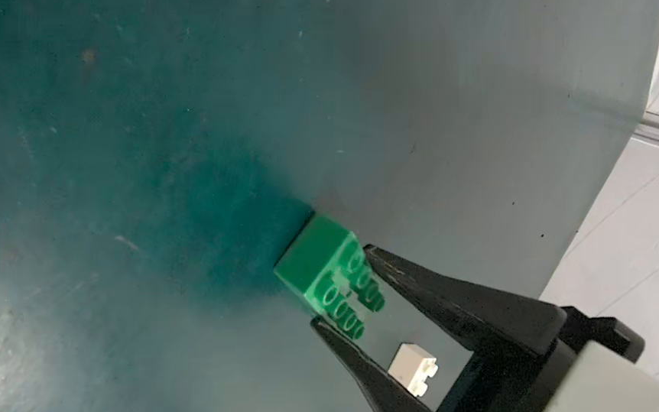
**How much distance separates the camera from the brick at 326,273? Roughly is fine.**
approximately 21 cm

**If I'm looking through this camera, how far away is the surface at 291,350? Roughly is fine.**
approximately 25 cm

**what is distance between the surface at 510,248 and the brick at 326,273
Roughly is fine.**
approximately 35 cm

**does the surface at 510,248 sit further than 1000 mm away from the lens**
nope

